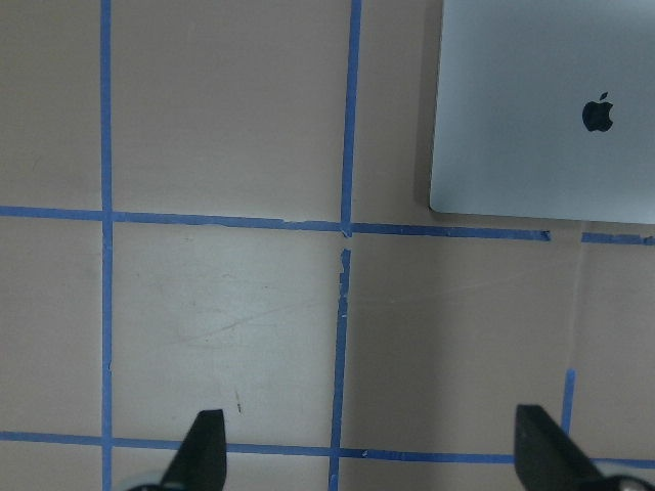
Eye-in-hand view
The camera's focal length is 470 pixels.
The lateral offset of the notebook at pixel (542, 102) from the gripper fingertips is 19 cm right.
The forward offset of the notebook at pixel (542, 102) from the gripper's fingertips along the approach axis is 31 cm.
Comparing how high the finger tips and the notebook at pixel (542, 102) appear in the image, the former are lower.
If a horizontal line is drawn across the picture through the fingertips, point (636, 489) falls below it.
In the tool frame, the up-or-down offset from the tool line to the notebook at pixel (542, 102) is 16 cm up.
